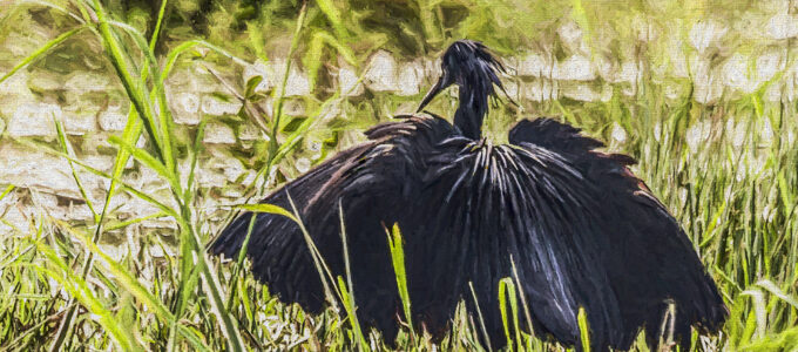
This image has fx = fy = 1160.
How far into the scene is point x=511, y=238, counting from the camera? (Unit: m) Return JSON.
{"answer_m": 1.40}
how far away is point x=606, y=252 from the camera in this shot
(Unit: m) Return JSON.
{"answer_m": 1.40}
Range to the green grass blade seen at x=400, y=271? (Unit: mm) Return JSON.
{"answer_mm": 1230}
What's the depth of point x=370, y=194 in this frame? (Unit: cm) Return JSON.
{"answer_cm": 142}
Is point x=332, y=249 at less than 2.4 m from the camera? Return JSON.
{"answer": true}
